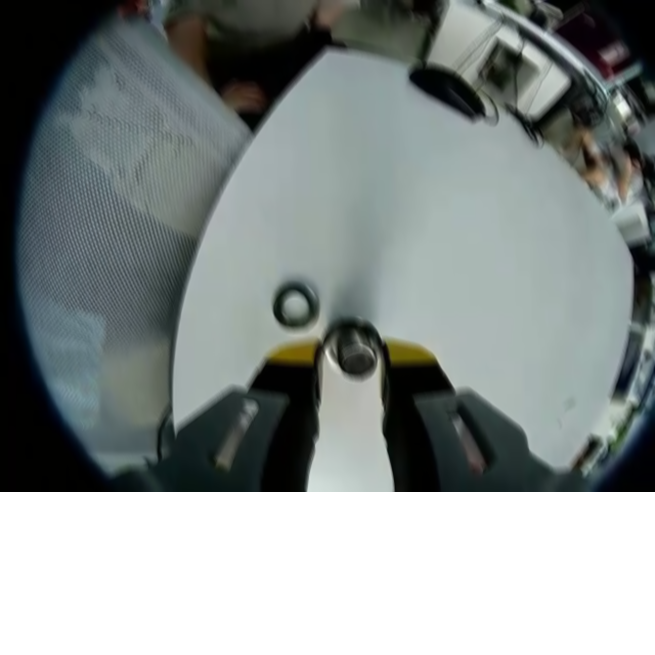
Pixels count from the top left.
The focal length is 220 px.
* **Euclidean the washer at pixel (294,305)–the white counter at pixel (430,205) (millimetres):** 146
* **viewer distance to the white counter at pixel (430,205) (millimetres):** 183
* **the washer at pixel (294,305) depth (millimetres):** 160
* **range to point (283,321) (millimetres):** 156
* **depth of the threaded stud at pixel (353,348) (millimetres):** 94
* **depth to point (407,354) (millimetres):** 88
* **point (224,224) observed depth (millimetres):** 172
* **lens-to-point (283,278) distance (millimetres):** 165
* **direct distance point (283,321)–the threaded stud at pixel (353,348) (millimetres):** 80
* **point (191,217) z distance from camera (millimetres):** 182
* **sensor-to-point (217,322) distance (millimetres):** 154
